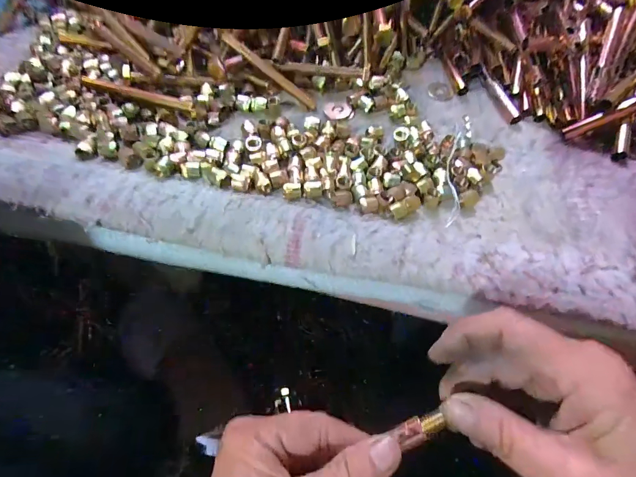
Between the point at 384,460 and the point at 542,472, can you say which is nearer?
the point at 542,472

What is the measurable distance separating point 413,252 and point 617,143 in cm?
21.4

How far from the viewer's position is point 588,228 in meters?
0.280

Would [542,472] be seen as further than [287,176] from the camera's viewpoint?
No

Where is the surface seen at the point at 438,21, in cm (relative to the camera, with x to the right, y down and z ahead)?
(12.0, -21.7, 37.9)

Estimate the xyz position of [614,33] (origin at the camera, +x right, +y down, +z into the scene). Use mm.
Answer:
(250, -173, 320)

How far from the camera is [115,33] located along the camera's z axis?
338 millimetres

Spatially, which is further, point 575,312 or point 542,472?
point 575,312

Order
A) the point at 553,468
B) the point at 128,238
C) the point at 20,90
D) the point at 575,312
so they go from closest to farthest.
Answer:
the point at 553,468, the point at 575,312, the point at 128,238, the point at 20,90

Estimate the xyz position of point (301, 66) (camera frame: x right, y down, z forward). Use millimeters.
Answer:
(-15, -158, 349)

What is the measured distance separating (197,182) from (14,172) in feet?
0.422

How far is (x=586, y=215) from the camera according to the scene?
0.287 meters

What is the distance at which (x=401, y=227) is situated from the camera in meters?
0.268

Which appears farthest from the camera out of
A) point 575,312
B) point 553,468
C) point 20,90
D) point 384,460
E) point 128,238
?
point 20,90

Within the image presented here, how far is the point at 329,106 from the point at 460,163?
12.6 centimetres

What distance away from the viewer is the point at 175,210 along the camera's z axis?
26.4cm

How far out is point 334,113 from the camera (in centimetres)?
33.8

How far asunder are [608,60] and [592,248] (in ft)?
0.565

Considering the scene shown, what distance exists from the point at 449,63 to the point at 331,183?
20.2 cm

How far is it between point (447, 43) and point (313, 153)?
204 mm

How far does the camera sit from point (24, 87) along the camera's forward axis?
0.310 metres

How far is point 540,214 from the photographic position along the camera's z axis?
29.0 cm

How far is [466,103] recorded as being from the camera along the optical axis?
0.357m
